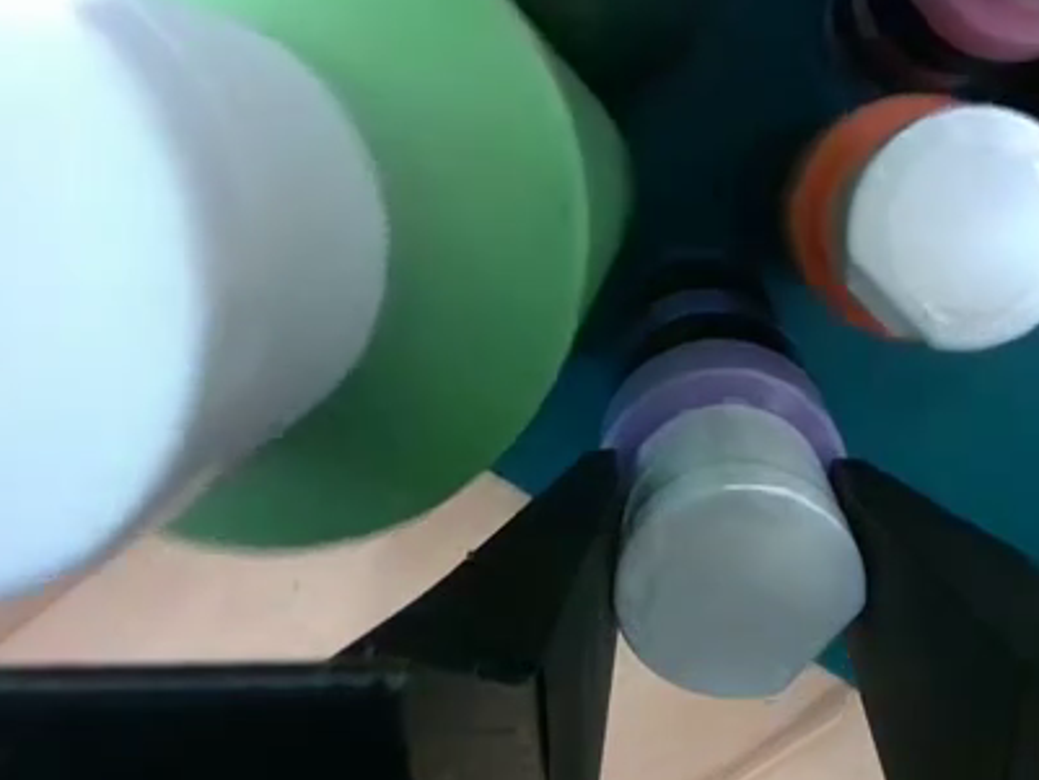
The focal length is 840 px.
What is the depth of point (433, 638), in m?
0.062
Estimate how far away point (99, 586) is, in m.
0.214
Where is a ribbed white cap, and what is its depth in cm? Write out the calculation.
Position in the image: (965, 221)
Edge pixels: (966, 107), (966, 348)
Span in the image = 348 − 107 = 241 px
True span ≈ 2.6 cm
Depth = focal length × true span ÷ span in the image = 840 × 2.6 ÷ 241 = 9.1 cm
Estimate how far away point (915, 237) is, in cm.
9.1
